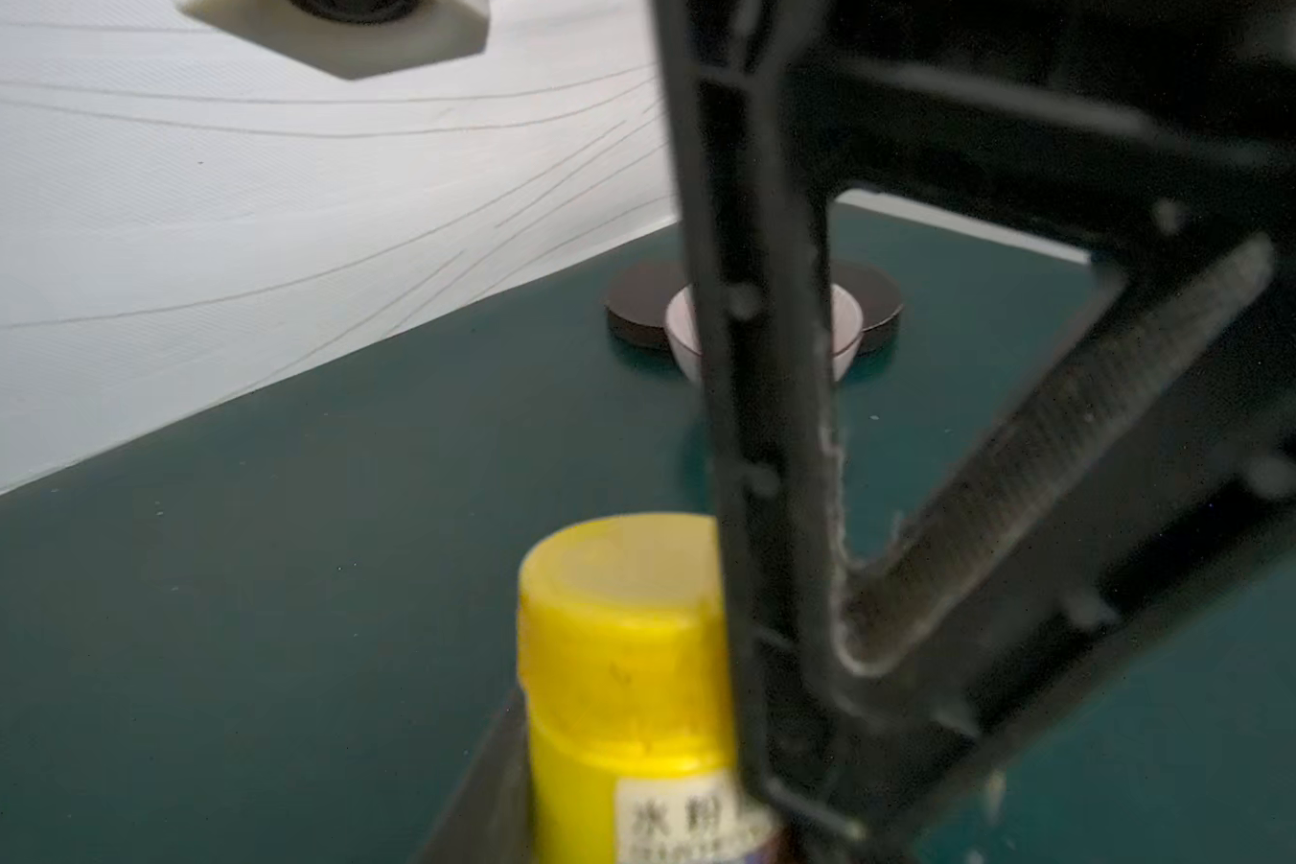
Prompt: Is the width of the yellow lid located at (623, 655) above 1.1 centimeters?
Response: yep

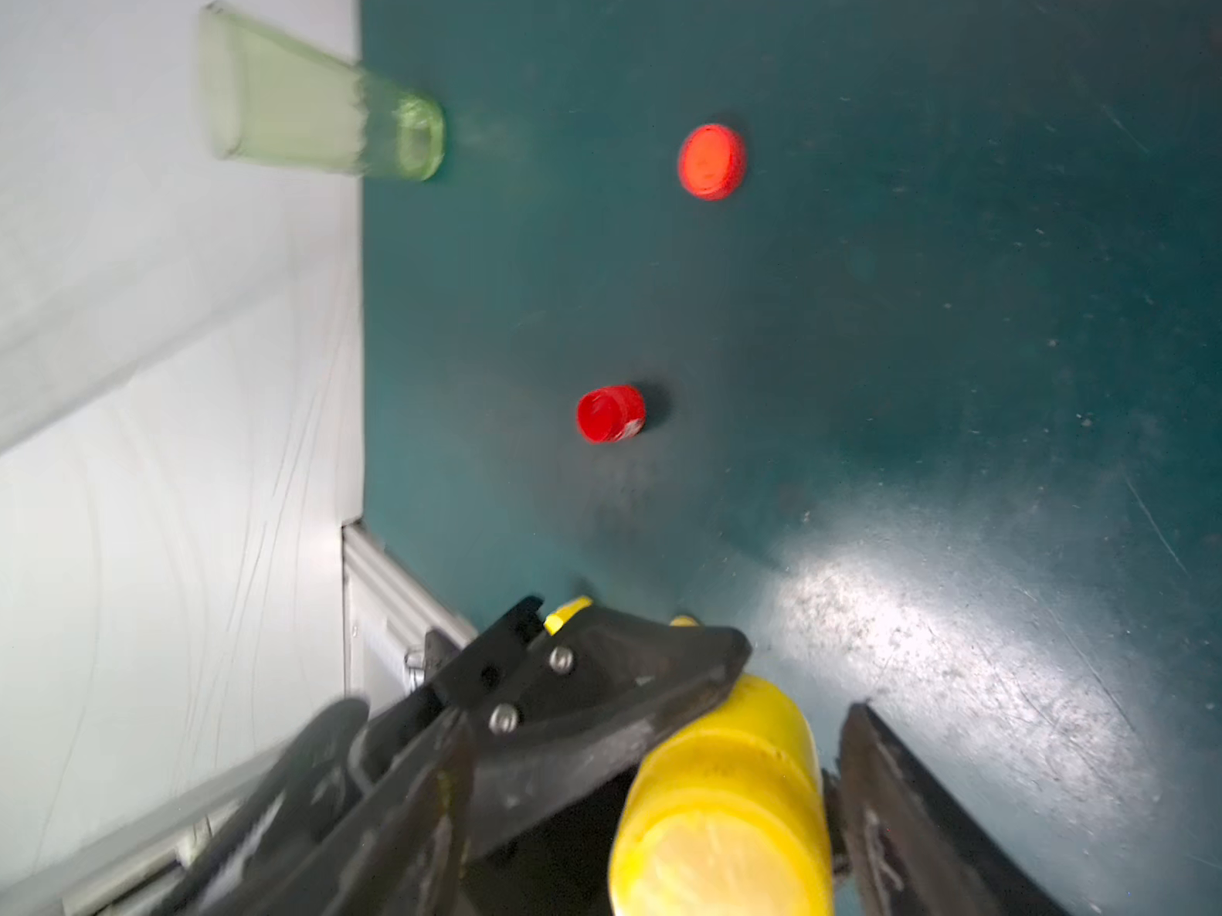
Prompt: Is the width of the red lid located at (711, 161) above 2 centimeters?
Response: yep

